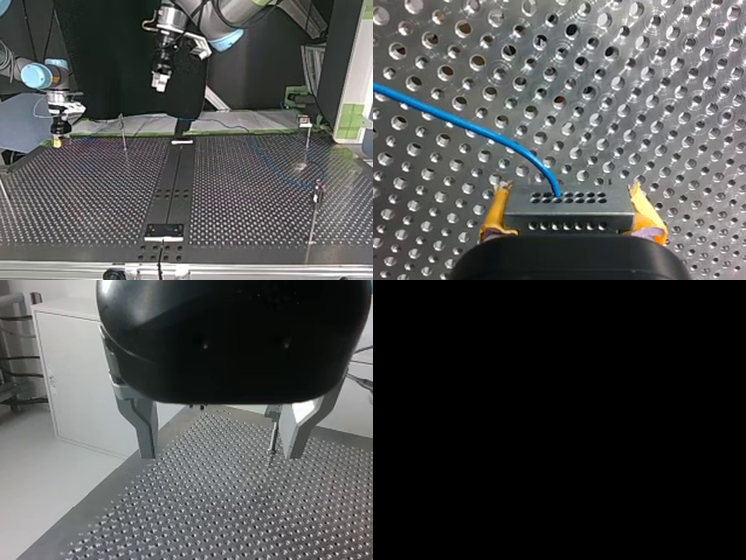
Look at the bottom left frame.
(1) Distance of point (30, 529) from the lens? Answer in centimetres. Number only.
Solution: 151.8
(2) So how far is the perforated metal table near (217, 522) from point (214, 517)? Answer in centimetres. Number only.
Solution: 1.5
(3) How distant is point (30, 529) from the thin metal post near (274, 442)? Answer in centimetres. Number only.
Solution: 119.6
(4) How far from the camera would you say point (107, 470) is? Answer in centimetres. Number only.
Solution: 186.2
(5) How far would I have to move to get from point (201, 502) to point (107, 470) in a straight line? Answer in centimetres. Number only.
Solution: 132.2
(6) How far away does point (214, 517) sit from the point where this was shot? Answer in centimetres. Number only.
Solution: 58.6
